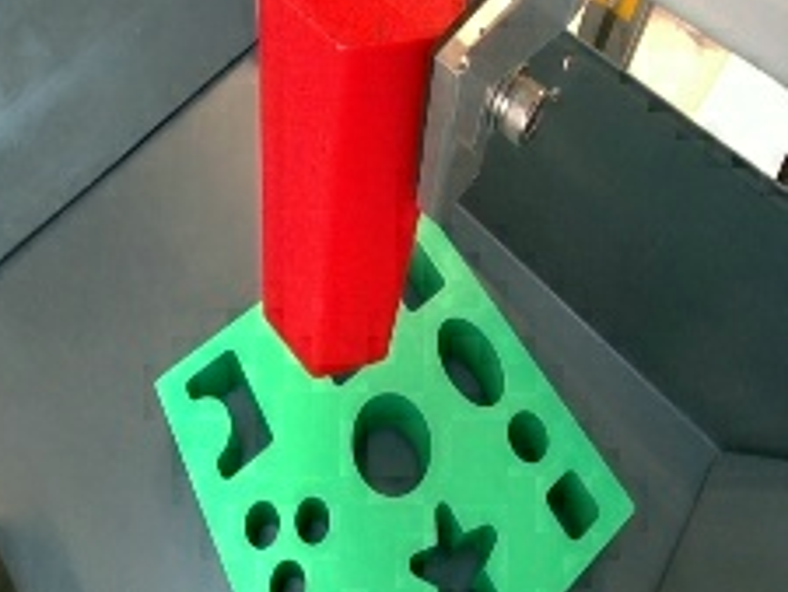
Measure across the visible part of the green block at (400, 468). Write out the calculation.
Actual size ≈ 22.7 cm
Edge pixels: (233, 585), (541, 372)
Size in the image = √((541 − 233)² + (585 − 372)²) = 374 px
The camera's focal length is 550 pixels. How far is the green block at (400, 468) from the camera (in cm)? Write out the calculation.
Distance from the camera = focal length × actual size ÷ size in the image = 550 × 22.7 ÷ 374 = 33.4 cm
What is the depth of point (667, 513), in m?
0.385
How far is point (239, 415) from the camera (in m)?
0.411
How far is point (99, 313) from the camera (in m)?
0.455
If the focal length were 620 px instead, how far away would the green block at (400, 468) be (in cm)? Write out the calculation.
Distance from the camera = focal length × actual size ÷ size in the image = 620 × 22.7 ÷ 374 = 37.6 cm
